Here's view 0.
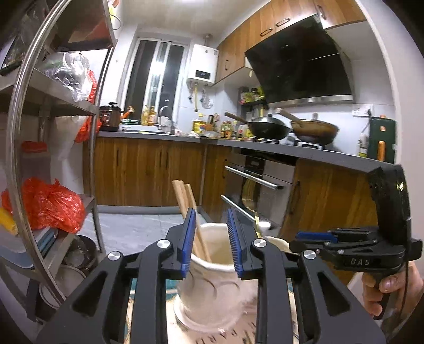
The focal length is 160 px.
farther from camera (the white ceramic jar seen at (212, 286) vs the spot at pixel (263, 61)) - The spot at pixel (263, 61).
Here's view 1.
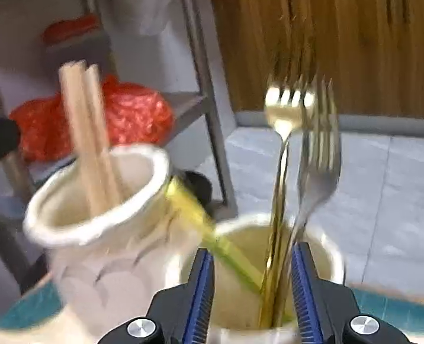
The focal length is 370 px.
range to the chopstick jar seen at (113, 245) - 6.2 inches.
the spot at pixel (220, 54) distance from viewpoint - 65.1 inches.
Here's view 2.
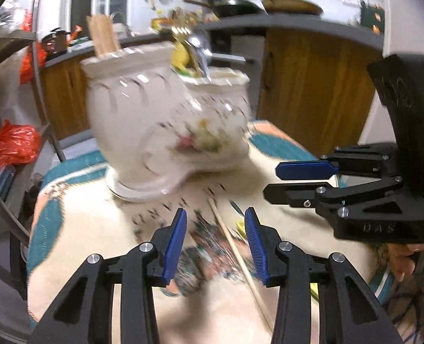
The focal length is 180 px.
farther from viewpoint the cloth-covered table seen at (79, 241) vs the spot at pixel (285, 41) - The spot at pixel (285, 41).
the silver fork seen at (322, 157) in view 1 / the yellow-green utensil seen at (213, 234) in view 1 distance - 2.6 inches.
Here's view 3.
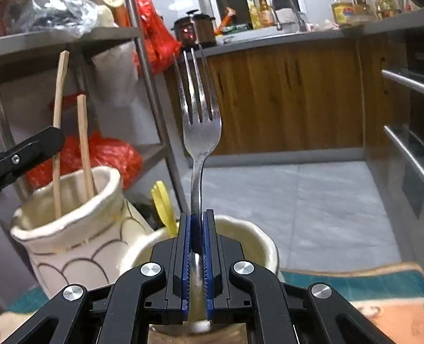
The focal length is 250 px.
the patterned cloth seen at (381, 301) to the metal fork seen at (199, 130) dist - 8.4 inches.
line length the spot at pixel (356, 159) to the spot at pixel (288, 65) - 27.9 inches.
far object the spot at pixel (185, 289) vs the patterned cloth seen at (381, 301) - The patterned cloth seen at (381, 301).
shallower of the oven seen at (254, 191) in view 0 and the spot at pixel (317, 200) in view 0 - The spot at pixel (317, 200) in view 0.
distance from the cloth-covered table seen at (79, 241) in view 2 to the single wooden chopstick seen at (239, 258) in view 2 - 6.3 inches.
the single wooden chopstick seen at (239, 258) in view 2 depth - 5.5 inches.
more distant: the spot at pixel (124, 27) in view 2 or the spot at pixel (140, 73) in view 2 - The spot at pixel (124, 27) in view 2.
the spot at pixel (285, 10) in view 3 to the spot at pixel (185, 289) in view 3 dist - 77.4 inches.
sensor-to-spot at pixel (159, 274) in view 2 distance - 2.6 inches.
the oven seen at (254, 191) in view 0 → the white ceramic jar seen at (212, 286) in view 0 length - 31.3 inches.
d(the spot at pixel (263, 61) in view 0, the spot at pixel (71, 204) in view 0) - 63.0 inches.
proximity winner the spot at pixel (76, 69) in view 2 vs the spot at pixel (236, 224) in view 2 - The spot at pixel (236, 224) in view 2.
